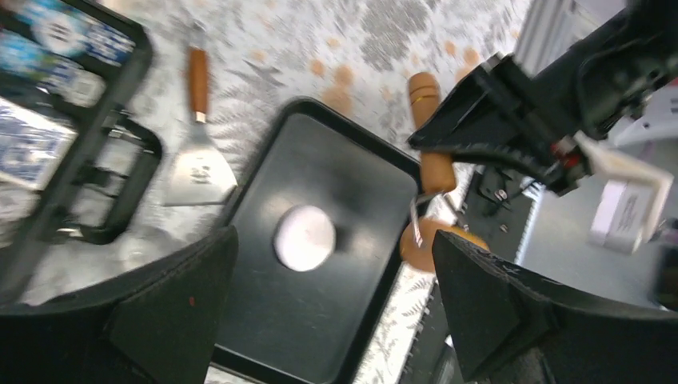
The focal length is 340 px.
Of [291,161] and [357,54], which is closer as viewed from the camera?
[291,161]

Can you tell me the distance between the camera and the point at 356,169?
0.478 metres

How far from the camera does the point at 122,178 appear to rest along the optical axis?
0.383 m

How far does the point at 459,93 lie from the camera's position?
270mm

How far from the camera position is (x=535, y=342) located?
0.071m

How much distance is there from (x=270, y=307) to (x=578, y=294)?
39.9 cm

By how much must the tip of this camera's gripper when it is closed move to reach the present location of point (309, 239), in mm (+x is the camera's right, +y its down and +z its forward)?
(-36, 36, 278)

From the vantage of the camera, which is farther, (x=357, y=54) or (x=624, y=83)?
(x=357, y=54)

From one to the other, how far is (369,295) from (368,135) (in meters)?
0.218

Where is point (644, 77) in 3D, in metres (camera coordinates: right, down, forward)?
(0.188, -0.074, 0.211)

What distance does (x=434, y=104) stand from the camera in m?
0.307

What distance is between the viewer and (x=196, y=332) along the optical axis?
0.108m

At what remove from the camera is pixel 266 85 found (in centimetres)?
45.4

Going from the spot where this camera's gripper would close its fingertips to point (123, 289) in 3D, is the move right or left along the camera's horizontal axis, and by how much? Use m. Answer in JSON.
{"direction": "left", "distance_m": 0.049}

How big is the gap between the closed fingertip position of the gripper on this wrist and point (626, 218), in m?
0.172

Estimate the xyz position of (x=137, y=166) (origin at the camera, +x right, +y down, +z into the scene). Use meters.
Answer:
(-0.227, -0.033, 0.381)

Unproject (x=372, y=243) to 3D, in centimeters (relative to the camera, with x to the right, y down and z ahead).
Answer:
(4.5, 6.6, 47.7)

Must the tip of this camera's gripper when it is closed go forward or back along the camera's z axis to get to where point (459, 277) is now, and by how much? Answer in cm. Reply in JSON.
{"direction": "back", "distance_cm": 3.3}

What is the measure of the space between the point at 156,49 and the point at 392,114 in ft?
1.047

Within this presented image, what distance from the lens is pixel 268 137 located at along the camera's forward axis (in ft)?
1.436

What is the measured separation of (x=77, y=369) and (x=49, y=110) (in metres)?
0.386

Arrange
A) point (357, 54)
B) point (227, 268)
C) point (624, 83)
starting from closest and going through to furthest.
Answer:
point (227, 268) → point (624, 83) → point (357, 54)

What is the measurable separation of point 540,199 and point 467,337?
541 millimetres

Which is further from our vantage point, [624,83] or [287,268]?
[287,268]

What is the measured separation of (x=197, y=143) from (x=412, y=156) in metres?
0.291

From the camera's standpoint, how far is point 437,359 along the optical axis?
0.492 meters

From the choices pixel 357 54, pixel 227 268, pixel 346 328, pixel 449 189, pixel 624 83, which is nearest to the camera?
pixel 227 268
